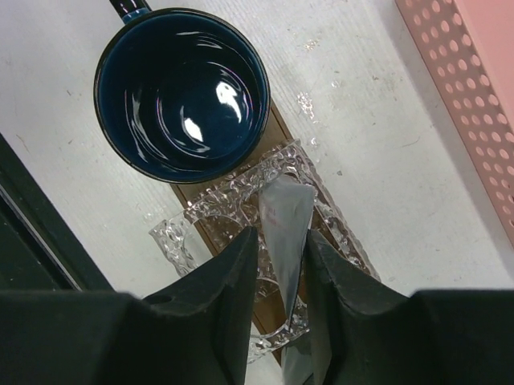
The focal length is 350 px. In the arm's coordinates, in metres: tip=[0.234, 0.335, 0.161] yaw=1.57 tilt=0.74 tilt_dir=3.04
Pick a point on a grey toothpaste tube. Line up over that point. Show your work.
Grey toothpaste tube: at (283, 216)
Where the gripper would land: (279, 234)
Offset right in the image ≈ 0.002 m
Offset up in the image ≈ 0.009 m
Image right, in the arm's axes = (cos(yaw), sin(yaw)) = (cos(1.57), sin(1.57)) = (0.001, 1.000)
Image up, in the arm's axes = (-sin(yaw), cos(yaw)) = (-1.000, 0.001)
Move = offset right × image right + offset up × image up = 0.002 × (0.001, 1.000) + 0.009 × (-1.000, 0.001) = (-0.009, 0.002) m
Target = tip + move = (0.234, 0.335) + (-0.009, 0.002) = (0.225, 0.337) m
Distance to move = √((-0.009)² + 0.002²) = 0.009 m
Already lined up (within 0.02 m)? 0.009 < 0.02, so yes
